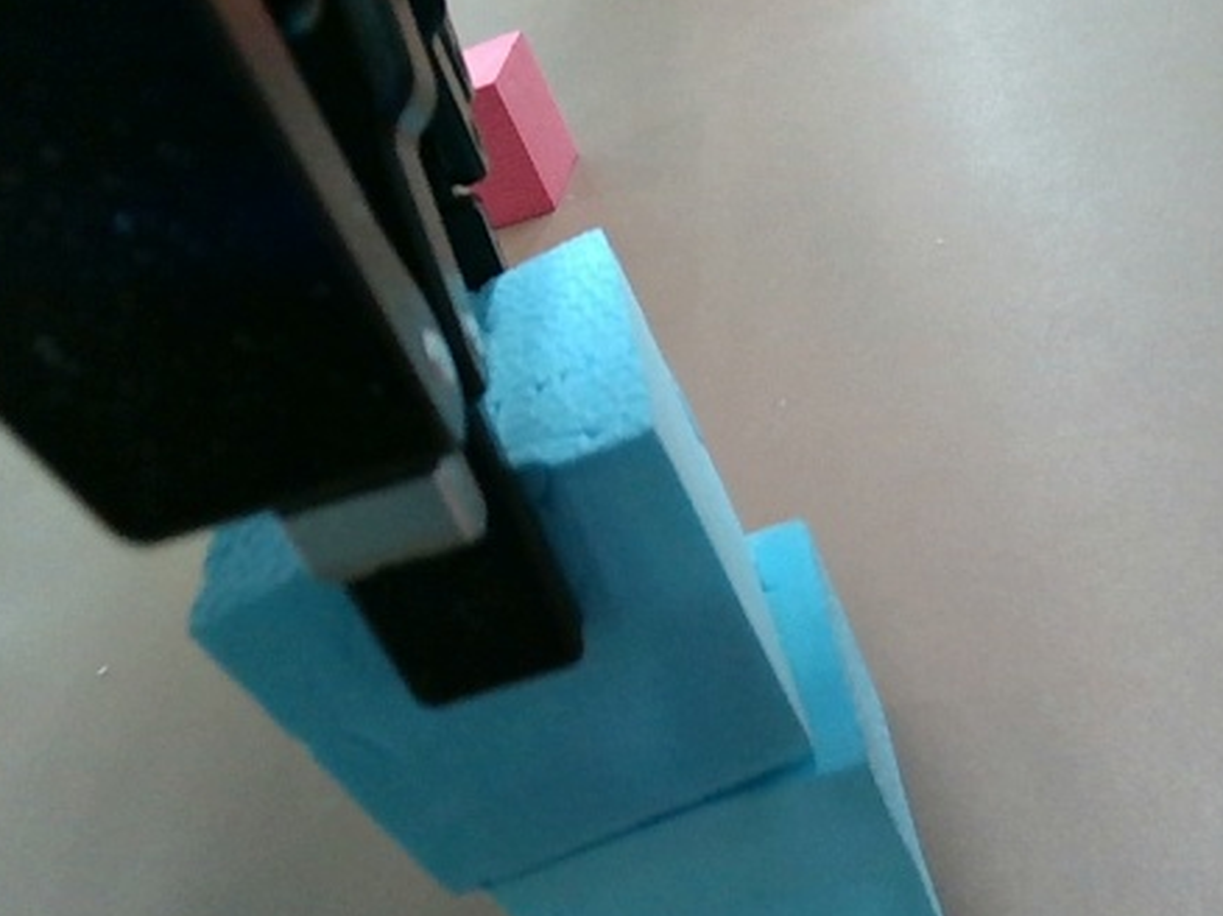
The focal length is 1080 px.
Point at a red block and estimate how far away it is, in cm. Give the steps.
Pixel: (526, 138)
Opposite edges: (474, 49), (544, 213)
Apparent size = sqrt((544 - 474)^2 + (213 - 49)^2) = 178 px
Actual size ≈ 7.5 cm
Distance = focal length * actual size / apparent size = 1080 * 7.5 / 178 = 45.5 cm
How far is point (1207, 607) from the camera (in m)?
0.228
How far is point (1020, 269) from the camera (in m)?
0.336
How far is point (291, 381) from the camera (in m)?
0.082
